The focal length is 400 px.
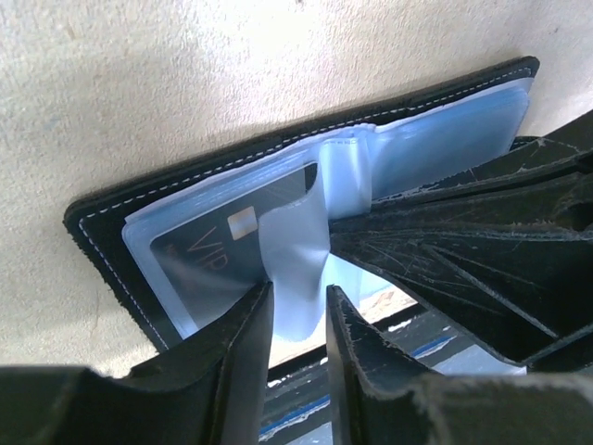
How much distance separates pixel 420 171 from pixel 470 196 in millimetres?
29

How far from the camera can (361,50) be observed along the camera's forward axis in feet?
0.354

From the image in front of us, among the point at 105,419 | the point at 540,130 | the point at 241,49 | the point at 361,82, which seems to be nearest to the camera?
the point at 105,419

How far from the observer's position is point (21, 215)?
3.85 inches

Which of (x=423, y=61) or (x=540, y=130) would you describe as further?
(x=540, y=130)

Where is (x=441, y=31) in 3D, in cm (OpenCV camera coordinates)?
(4.3, -5.6, 11.5)

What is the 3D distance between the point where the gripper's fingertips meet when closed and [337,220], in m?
0.031

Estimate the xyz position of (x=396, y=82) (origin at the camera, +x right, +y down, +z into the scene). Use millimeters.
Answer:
(31, -43, 121)

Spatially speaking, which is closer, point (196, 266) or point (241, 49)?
point (241, 49)

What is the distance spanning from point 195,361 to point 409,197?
8.9cm

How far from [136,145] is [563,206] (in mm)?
105

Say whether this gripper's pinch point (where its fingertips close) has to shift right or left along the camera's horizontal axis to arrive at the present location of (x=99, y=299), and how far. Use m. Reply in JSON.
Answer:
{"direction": "left", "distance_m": 0.062}

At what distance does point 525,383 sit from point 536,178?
3.59 inches

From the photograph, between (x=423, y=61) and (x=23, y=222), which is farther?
(x=423, y=61)

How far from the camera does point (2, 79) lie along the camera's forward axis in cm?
7.8

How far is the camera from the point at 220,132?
0.106 meters

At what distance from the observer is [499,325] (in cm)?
13.1

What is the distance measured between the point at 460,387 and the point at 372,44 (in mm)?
99

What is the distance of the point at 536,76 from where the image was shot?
0.150 m

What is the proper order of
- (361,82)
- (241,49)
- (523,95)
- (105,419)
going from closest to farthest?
1. (105,419)
2. (241,49)
3. (361,82)
4. (523,95)

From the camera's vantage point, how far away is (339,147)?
0.392 feet

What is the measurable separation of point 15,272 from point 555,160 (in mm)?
147

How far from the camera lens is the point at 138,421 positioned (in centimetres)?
4.5

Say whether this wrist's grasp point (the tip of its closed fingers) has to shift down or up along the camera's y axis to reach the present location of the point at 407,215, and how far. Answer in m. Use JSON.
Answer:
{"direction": "up", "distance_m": 0.028}

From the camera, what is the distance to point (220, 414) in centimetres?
6.9

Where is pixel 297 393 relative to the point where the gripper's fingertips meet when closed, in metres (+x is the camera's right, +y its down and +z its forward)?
(0.000, 0.084, 0.106)

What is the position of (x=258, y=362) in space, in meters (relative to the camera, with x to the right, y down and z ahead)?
(-0.011, 0.040, 0.113)
